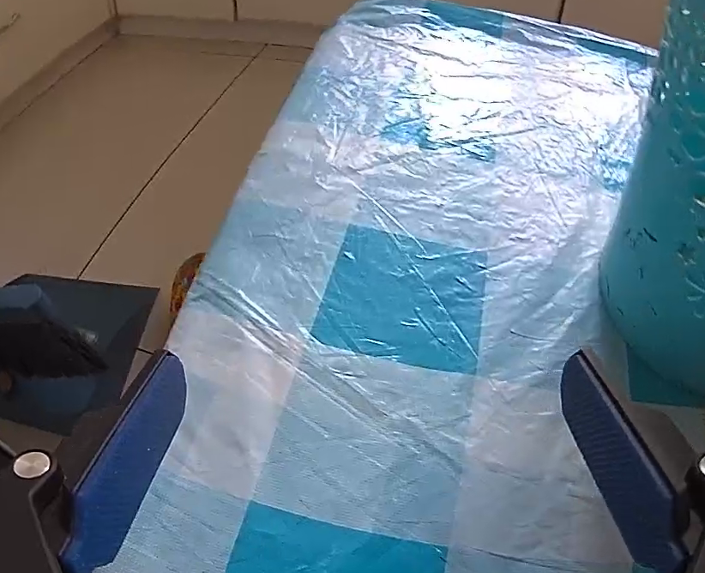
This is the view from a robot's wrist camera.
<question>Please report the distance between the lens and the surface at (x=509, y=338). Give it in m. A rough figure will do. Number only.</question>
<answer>0.17</answer>
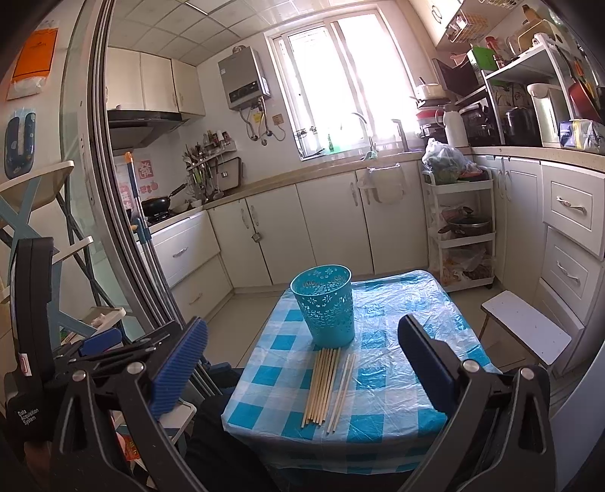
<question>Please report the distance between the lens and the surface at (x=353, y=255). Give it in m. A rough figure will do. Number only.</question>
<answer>1.45</answer>
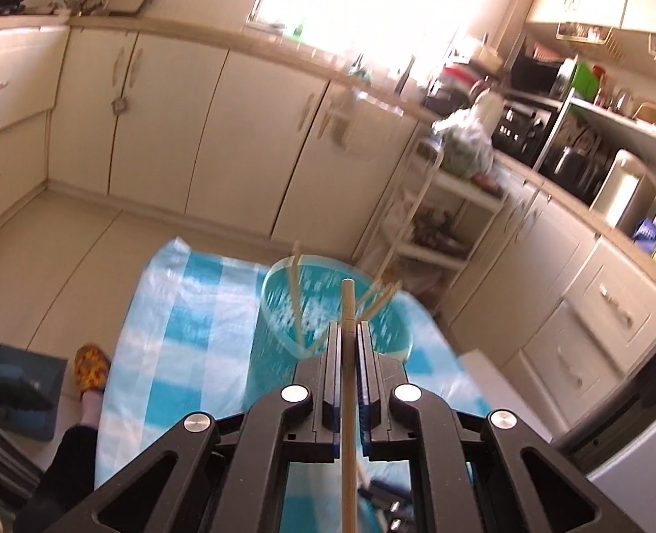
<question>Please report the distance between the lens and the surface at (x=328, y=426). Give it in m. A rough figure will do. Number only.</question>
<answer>0.07</answer>
